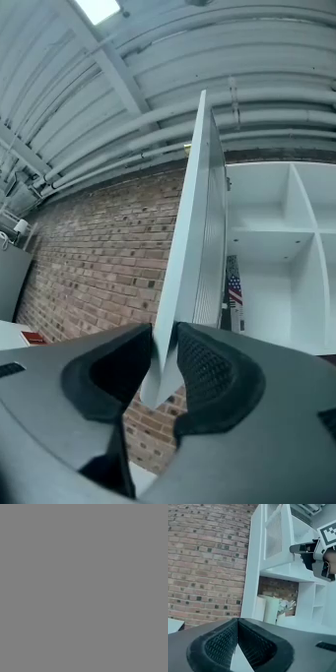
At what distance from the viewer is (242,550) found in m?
0.85

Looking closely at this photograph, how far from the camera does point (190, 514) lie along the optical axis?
0.59 m

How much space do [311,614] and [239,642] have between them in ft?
3.41

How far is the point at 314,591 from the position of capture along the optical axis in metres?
0.88

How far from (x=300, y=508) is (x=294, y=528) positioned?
0.96m

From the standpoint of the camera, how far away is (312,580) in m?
0.87

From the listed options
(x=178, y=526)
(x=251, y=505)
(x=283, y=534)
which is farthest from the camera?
(x=251, y=505)

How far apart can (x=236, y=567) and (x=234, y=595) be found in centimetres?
27.1

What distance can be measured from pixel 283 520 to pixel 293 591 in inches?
38.47

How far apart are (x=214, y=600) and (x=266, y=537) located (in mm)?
682

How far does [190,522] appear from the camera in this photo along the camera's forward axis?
0.60m

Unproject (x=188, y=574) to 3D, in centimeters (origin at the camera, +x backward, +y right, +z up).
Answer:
(-66.5, -56.0, 11.1)

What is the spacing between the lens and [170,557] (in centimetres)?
57.3

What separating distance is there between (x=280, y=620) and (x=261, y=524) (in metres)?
0.79

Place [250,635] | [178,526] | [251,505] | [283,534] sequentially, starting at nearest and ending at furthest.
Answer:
[250,635] → [283,534] → [178,526] → [251,505]

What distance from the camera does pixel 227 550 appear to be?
78.8cm

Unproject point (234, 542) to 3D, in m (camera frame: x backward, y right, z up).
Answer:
(-0.805, -0.172, 0.464)

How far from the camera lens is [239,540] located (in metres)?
0.83

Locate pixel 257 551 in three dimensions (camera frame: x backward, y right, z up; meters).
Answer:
(-0.615, 0.046, 0.265)

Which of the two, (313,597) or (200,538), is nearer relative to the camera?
(200,538)

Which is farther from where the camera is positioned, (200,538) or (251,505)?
(251,505)

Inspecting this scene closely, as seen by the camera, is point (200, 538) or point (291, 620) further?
point (291, 620)

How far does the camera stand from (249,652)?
94 mm
